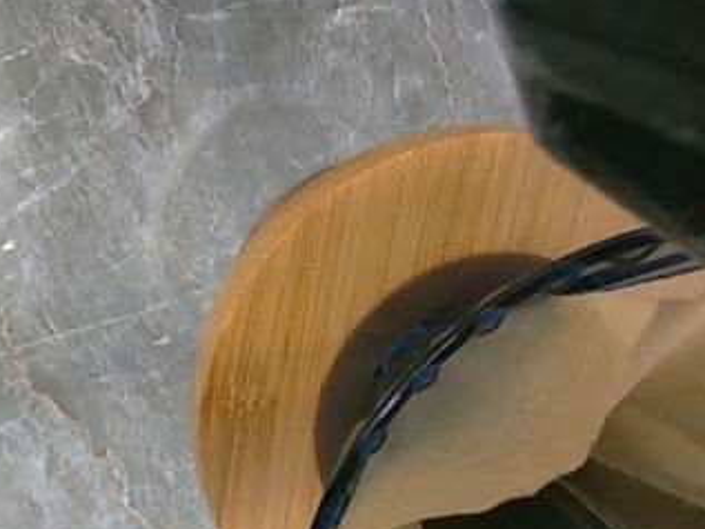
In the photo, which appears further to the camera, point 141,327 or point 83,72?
point 141,327

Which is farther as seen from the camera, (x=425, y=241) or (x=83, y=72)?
(x=83, y=72)

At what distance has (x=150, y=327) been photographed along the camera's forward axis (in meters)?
0.300

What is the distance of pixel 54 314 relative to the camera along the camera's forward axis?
11.38 inches

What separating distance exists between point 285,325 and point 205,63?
0.149 m

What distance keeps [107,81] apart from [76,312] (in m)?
0.072

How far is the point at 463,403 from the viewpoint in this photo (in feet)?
0.391

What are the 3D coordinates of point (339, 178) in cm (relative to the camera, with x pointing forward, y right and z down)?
(15.8, -0.3, -1.4)

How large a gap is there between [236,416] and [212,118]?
5.91 inches

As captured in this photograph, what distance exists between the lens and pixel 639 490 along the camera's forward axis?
10.1 centimetres

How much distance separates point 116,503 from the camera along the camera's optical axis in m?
0.312

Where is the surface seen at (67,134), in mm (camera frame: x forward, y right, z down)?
(276, -85, -39)

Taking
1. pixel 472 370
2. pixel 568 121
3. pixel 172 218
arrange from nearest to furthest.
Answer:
pixel 568 121
pixel 472 370
pixel 172 218

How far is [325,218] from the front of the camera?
6.12 inches

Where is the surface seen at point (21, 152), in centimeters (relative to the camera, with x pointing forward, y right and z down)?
(27.3, -9.8, -3.3)

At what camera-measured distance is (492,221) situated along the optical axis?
0.537 ft

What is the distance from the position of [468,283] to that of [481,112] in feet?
0.531

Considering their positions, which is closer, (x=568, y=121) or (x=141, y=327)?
(x=568, y=121)

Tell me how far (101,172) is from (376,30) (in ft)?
0.310

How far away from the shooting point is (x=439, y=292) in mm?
163

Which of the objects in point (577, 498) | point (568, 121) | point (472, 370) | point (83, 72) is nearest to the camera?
point (568, 121)

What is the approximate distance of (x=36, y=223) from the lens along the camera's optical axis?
28.0 cm

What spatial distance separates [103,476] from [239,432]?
0.168 meters
